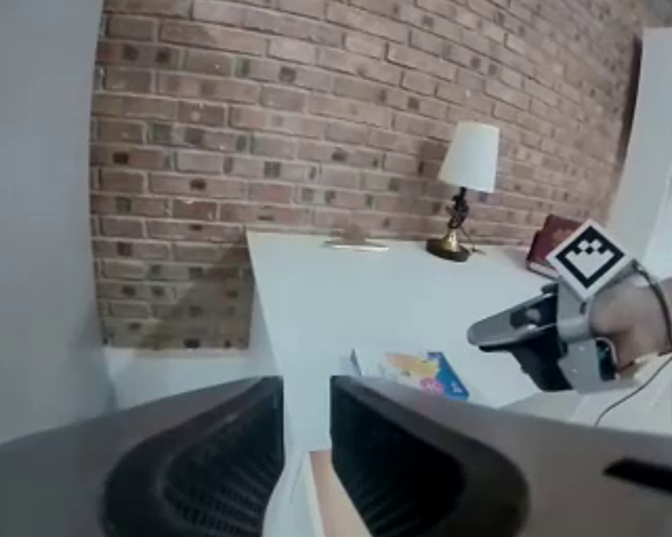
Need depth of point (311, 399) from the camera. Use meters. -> Its depth is about 0.366 metres.
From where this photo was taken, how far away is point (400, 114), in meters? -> Roughly 0.798 metres from the viewpoint.
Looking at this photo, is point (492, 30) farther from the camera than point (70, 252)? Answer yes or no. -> yes
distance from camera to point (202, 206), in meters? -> I'd estimate 0.723 metres.
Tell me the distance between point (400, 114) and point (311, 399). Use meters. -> 0.751 metres or so.
